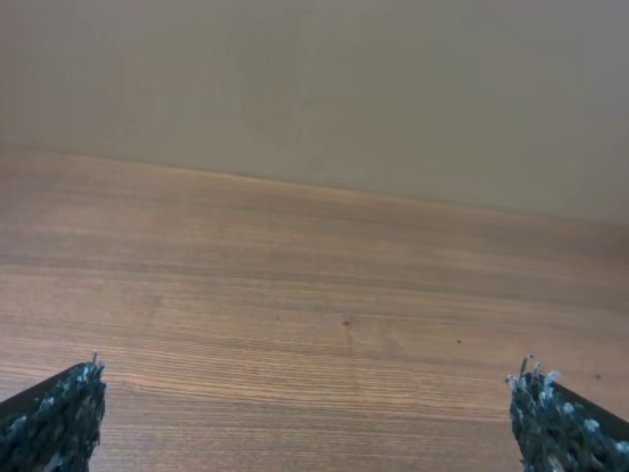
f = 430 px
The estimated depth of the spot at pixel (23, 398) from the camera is 7.3 cm.
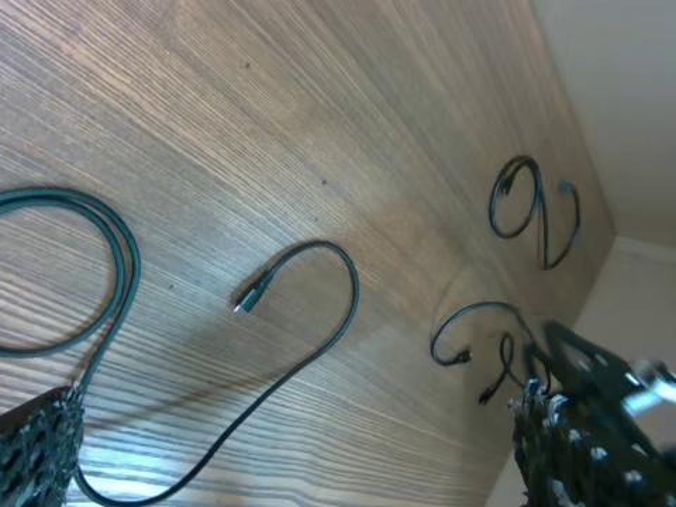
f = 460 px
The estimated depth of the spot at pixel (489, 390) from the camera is 75.8 cm.
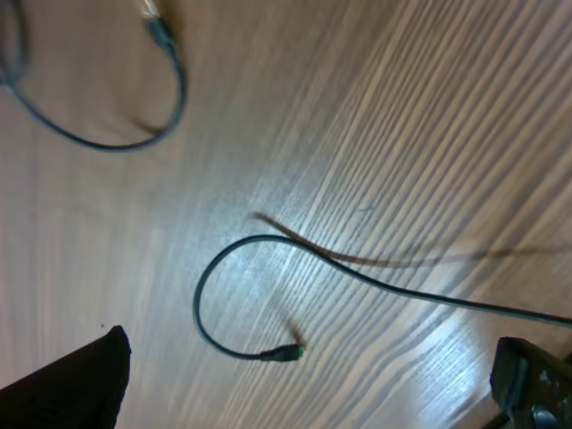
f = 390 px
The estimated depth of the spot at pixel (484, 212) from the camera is 25.9 cm.
